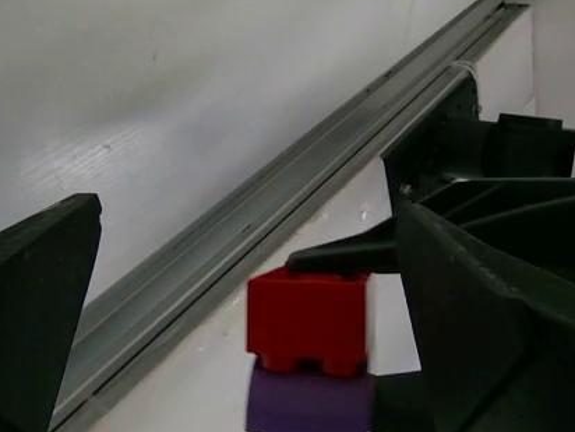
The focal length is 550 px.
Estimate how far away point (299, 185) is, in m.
0.443
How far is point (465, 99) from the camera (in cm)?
61.5
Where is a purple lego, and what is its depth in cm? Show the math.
Position in the image: (314, 406)
Opposite edges: (248, 403), (370, 417)
Apparent size = √((370 − 248)² + (417 − 403)²) = 123 px
True size ≈ 3.2 cm
Distance = focal length × true size / apparent size = 550 × 3.2 / 123 = 14.3 cm
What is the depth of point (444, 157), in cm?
56.2
